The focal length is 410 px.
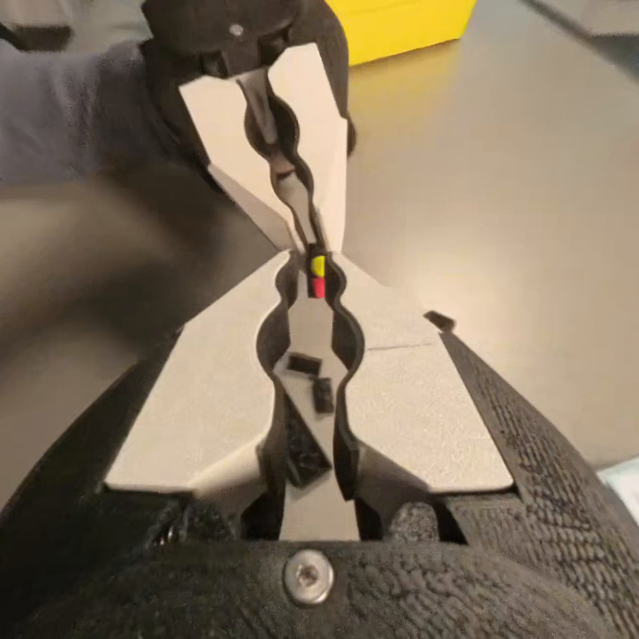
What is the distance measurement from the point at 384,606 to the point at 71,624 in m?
0.04

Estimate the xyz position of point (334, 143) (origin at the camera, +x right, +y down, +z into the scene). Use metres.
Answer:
(0.006, -0.073, 0.164)

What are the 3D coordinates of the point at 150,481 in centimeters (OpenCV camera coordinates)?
(-2.7, 2.5, 6.6)

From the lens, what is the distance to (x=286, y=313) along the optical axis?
110 millimetres

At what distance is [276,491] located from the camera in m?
0.17

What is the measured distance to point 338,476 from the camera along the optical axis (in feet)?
0.49

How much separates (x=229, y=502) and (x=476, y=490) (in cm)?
4.0

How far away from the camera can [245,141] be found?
0.548ft

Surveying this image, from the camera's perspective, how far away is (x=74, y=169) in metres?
0.27

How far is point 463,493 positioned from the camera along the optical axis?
66 millimetres

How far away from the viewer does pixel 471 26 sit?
1.590 ft

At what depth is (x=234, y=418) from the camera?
0.251ft

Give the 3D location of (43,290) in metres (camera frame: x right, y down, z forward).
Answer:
(-0.152, -0.017, 0.221)

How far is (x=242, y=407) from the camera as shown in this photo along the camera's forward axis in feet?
0.26

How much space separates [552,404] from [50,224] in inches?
11.81
